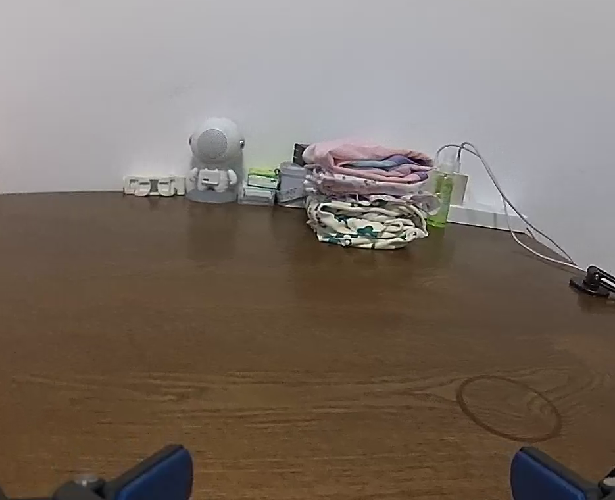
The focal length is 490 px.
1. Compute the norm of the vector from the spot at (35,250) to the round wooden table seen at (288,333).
32.6 cm
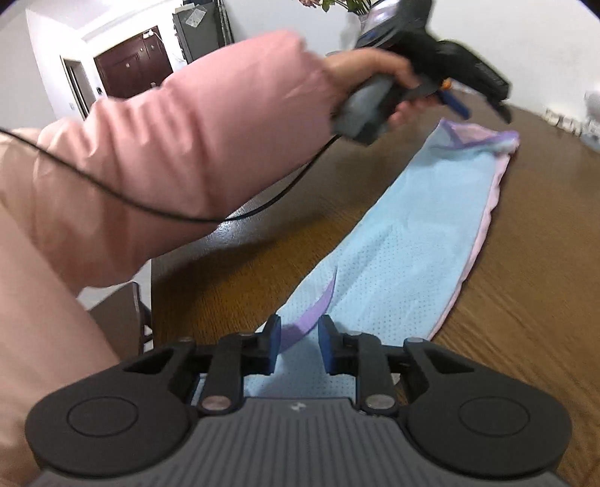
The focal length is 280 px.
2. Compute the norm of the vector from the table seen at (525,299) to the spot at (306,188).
27.1 cm
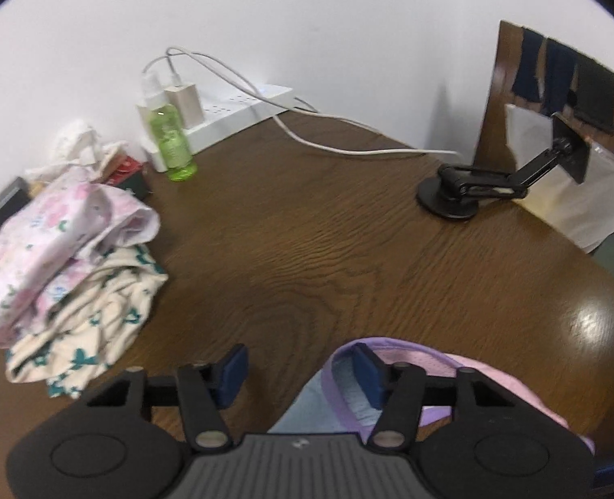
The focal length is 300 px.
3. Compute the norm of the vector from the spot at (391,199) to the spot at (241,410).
16.7 cm
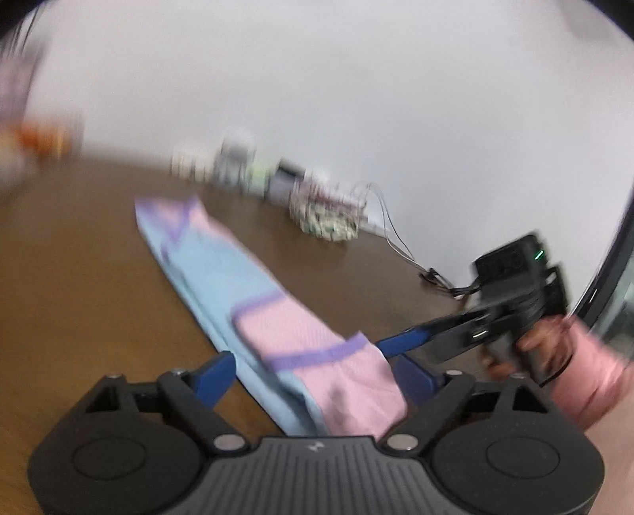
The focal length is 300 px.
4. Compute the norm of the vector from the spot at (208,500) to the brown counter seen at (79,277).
27.6 cm
